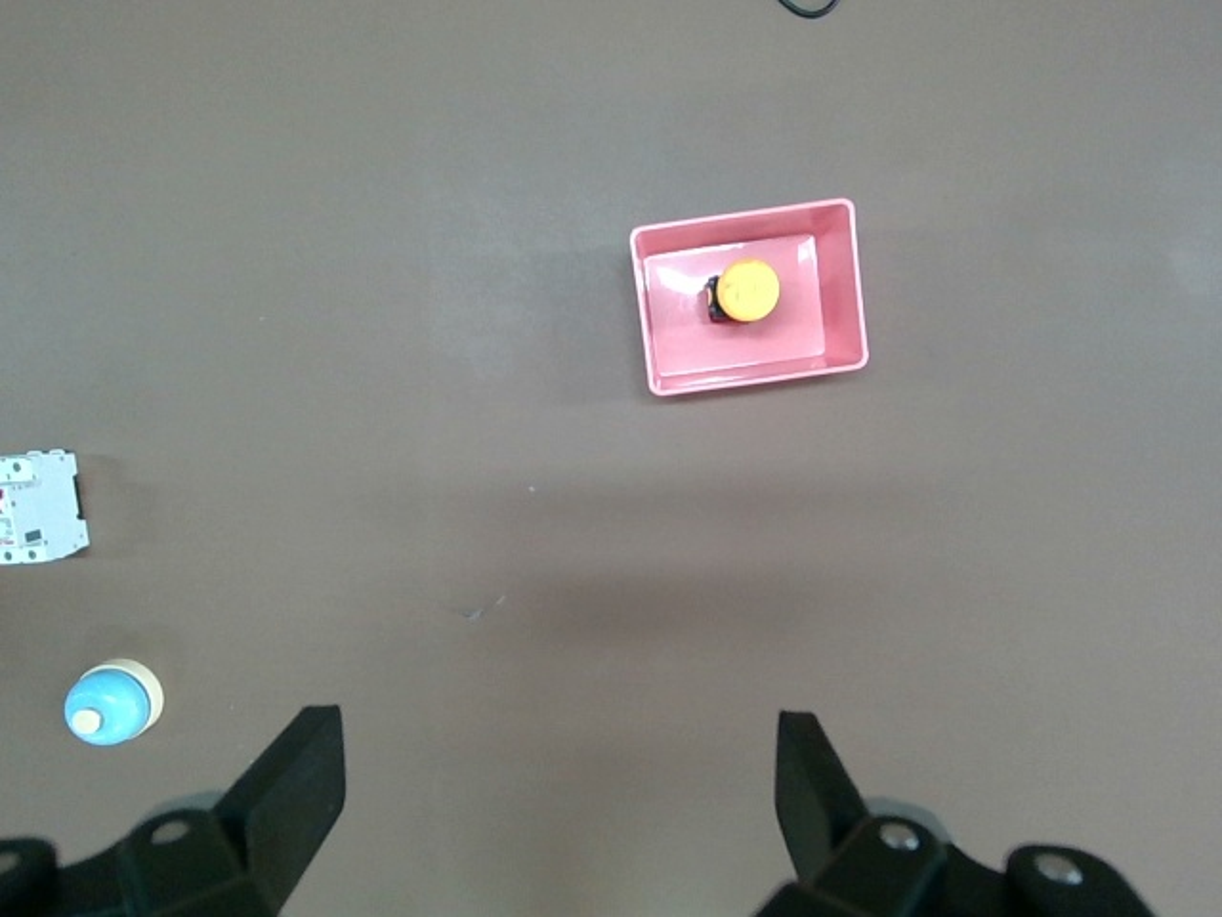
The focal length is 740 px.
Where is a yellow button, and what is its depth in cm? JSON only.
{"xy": [749, 285], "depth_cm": 46.1}
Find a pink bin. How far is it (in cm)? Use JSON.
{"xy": [812, 335], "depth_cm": 54.4}
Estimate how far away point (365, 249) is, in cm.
53.9
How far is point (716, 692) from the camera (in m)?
0.581
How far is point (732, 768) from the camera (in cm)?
58.9
